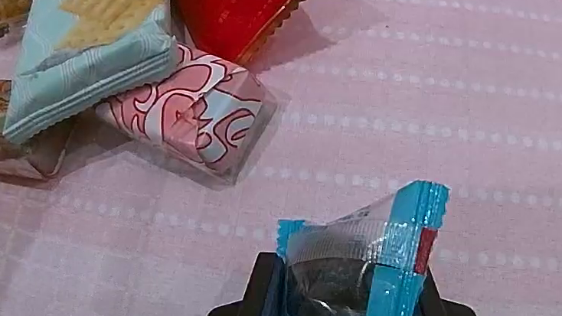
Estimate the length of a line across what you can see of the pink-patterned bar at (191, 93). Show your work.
Actual size: about 3.2 cm
Edges: (164, 151), (211, 54)
Size in the image = sqrt((211 - 164)^2 + (151 - 54)^2) = 108 px
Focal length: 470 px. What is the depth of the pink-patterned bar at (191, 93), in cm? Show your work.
Depth = focal length * actual size / size in the image = 470 * 3.2 / 108 = 13.9 cm
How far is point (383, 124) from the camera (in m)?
0.152
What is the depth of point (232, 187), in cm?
14.3
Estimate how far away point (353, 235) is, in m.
0.103
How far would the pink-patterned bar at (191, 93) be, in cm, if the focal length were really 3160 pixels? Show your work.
Depth = focal length * actual size / size in the image = 3160 * 3.2 / 108 = 93.6 cm
